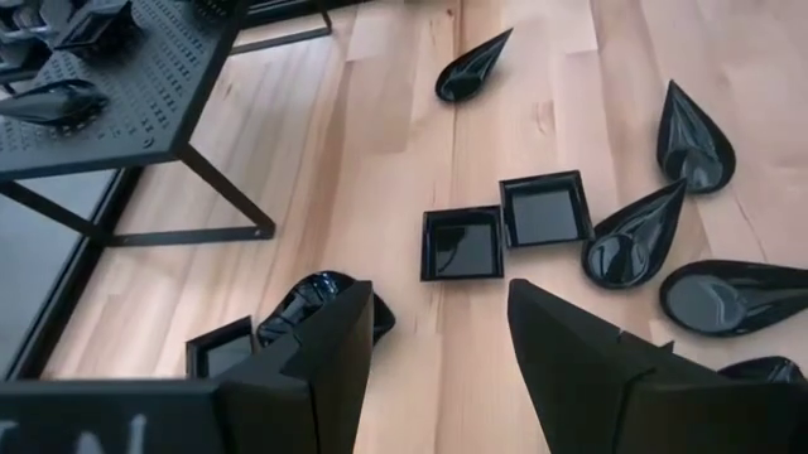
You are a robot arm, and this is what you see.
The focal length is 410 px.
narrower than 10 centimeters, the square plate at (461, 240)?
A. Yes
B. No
A. Yes
